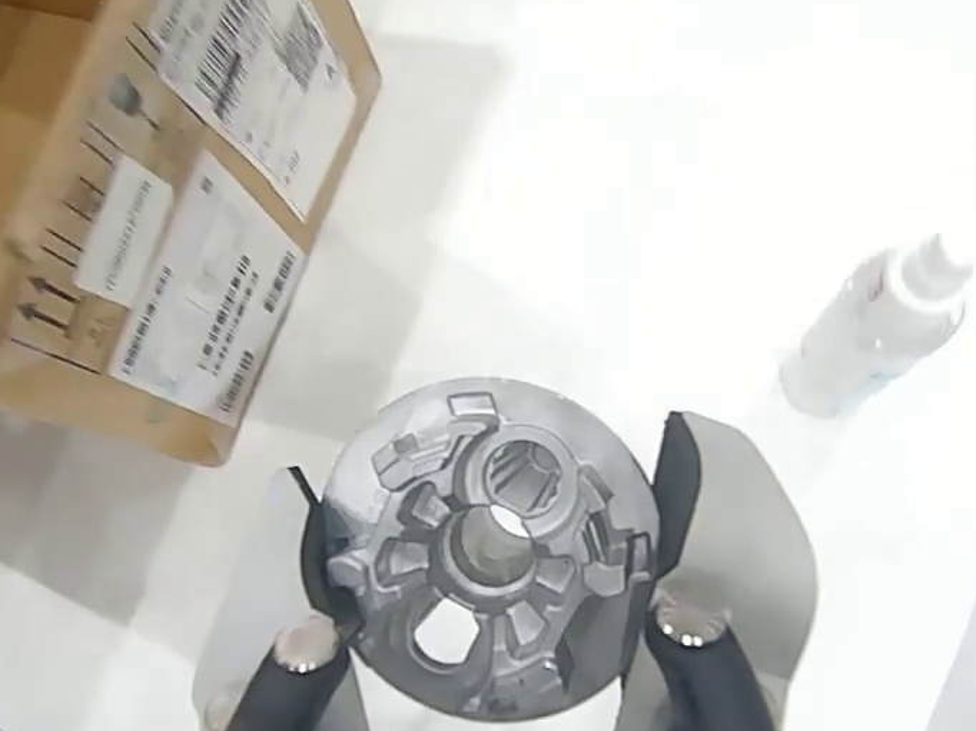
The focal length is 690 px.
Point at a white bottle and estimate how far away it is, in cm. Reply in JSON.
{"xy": [898, 305], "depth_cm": 21.9}
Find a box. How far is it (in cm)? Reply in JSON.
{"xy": [0, 79], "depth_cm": 42.2}
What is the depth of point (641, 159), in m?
0.349
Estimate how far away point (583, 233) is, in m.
0.348
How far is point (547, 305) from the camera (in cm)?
34.4
